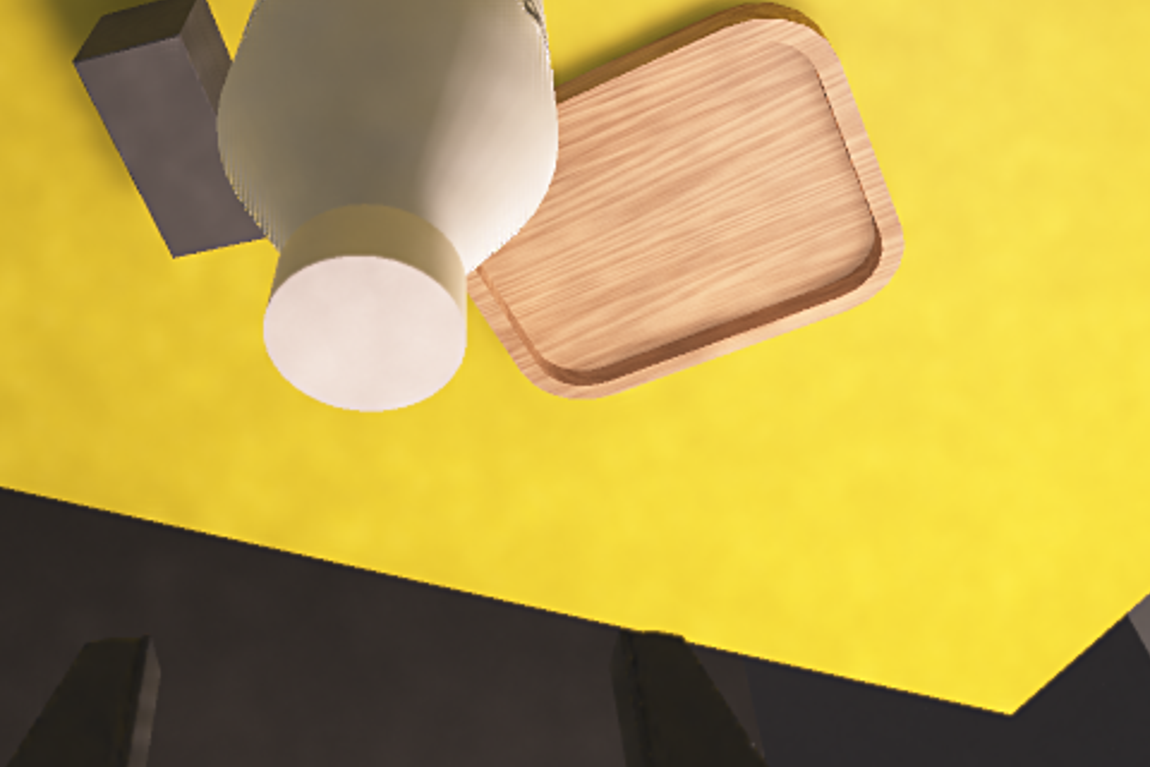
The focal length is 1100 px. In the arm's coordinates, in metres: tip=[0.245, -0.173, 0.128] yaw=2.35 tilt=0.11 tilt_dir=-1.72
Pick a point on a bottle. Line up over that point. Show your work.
Bottle: at (391, 99)
Going straight down, the gripper lands at: (405, 365)
Gap right in the image: about -0.004 m
Gap up in the image: about 0.027 m
Image right, in the arm's axes = (cos(yaw), sin(yaw)) = (cos(2.35), sin(2.35)) = (-0.703, 0.711)
Image up, in the arm's axes = (-sin(yaw), cos(yaw)) = (-0.711, -0.703)
Move = gap right * image right + gap up * image up = -0.004 * (-0.703, 0.711) + 0.027 * (-0.711, -0.703) = (-0.016, -0.022) m
Target = tip + move = (0.245, -0.173) + (-0.016, -0.022) = (0.229, -0.195) m
Length of the move = sqrt((-0.016)^2 + (-0.022)^2) = 0.027 m
Already lined up (within 0.02 m)? 0.027 >= 0.02, so no
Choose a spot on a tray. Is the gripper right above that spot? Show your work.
Tray: at (693, 209)
Going straight down, the gripper lands at: (405, 365)
Gap right in the image: about 0.086 m
Gap up in the image: about -0.089 m (as if seen from straight overhead; perspective puts the point's pixel above the landing spot)
Image right, in the arm's axes = (cos(yaw), sin(yaw)) = (cos(2.35), sin(2.35)) = (-0.703, 0.711)
Image up, in the arm's axes = (-sin(yaw), cos(yaw)) = (-0.711, -0.703)
Move = gap right * image right + gap up * image up = 0.086 * (-0.703, 0.711) + (-0.089) * (-0.711, -0.703) = (0.003, 0.124) m
Target = tip + move = (0.245, -0.173) + (0.003, 0.124) = (0.248, -0.049) m
Length of the move = sqrt(0.003^2 + 0.124^2) = 0.124 m
Lined up (within 0.02 m)? 0.124 >= 0.02, so no
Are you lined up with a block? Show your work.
Block: at (168, 116)
Going straight down, the gripper lands at: (405, 365)
Gap right in the image: about -0.075 m
Gap up in the image: about -0.043 m (as if seen from straight overhead; perspective puts the point's pixel above the landing spot)
Image right, in the arm's axes = (cos(yaw), sin(yaw)) = (cos(2.35), sin(2.35)) = (-0.703, 0.711)
Image up, in the arm's axes = (-sin(yaw), cos(yaw)) = (-0.711, -0.703)
Move = gap right * image right + gap up * image up = -0.075 * (-0.703, 0.711) + (-0.043) * (-0.711, -0.703) = (0.083, -0.023) m
Target = tip + move = (0.245, -0.173) + (0.083, -0.023) = (0.328, -0.196) m
Length of the move = sqrt(0.083^2 + (-0.023)^2) = 0.086 m
Lined up (within 0.02 m)? 0.086 >= 0.02, so no
